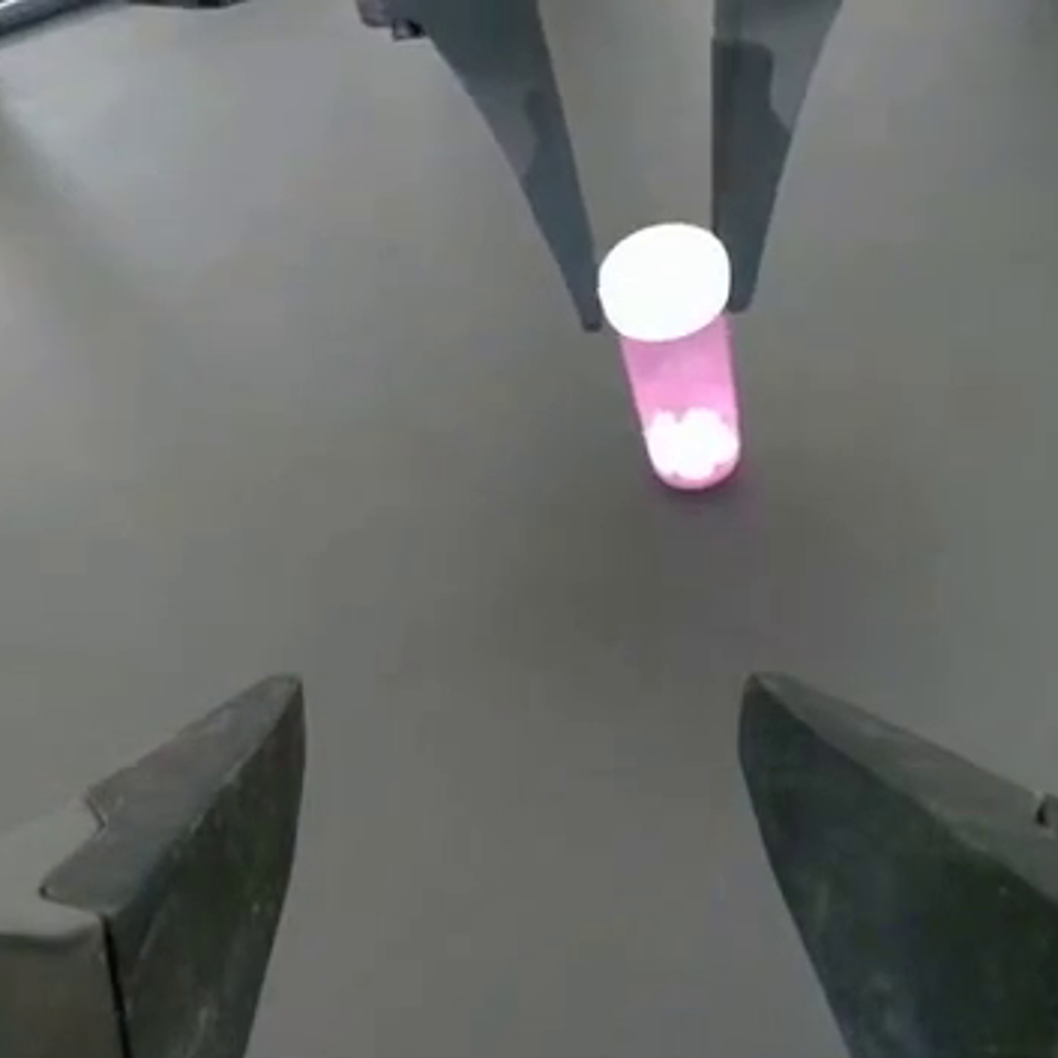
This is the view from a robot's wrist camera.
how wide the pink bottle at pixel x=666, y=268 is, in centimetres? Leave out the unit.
2.4
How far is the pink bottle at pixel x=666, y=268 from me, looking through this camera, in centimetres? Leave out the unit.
20.0
